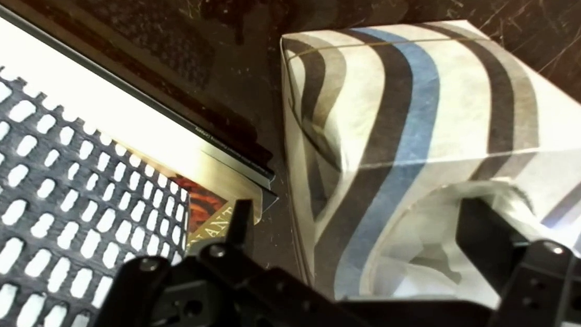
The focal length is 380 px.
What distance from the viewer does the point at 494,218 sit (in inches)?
5.36

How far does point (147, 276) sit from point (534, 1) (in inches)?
10.32

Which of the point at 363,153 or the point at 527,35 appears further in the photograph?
the point at 527,35

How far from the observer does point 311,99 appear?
6.50 inches

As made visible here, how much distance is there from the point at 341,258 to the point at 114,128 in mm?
133

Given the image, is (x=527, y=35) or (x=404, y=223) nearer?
(x=404, y=223)

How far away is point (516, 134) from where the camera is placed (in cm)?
14.0

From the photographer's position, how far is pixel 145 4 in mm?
209

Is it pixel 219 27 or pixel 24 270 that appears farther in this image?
pixel 219 27

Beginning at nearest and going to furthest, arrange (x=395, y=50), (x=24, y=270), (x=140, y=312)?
(x=140, y=312)
(x=24, y=270)
(x=395, y=50)

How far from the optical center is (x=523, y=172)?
0.451ft

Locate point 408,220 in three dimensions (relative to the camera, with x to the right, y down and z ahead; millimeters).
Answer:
(47, 23, 152)

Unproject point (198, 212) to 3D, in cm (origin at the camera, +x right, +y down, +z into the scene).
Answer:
(-5.7, 3.0, 23.7)

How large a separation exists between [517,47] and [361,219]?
0.620 feet

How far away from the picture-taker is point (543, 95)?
0.154 meters

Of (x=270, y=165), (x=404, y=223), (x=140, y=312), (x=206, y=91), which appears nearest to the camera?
(x=140, y=312)

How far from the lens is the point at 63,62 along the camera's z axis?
0.662ft

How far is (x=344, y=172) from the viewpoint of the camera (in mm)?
132

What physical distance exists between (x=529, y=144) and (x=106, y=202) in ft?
0.560

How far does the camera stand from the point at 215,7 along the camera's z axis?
0.214m

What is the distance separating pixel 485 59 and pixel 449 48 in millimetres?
17

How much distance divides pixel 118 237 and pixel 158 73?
11.3 centimetres

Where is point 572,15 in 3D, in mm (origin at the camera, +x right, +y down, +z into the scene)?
(178, -93, 243)
